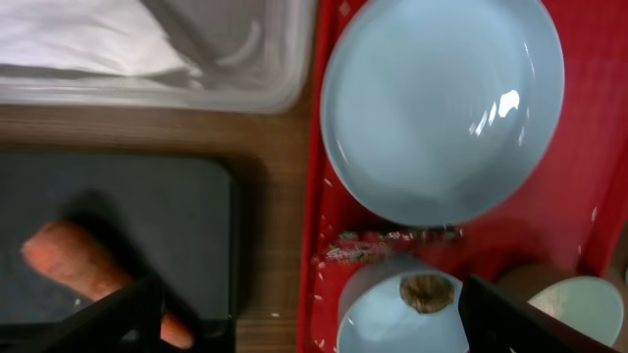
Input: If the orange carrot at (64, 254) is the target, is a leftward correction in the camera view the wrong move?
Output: no
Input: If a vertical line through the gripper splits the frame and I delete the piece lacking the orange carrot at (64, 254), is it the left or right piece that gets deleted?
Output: right
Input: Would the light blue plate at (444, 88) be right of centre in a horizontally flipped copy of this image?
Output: no
